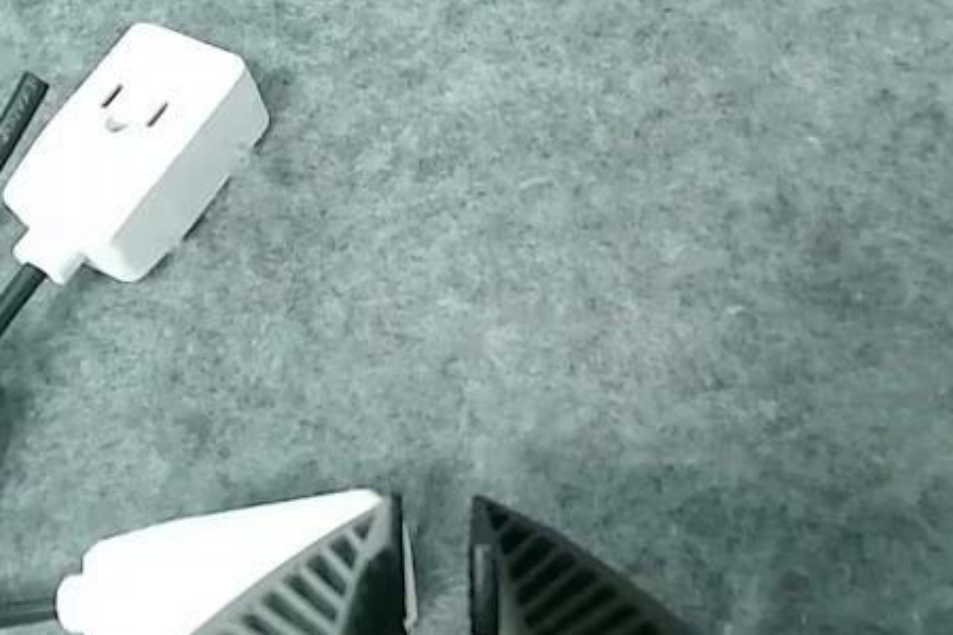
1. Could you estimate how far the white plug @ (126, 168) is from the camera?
187 mm
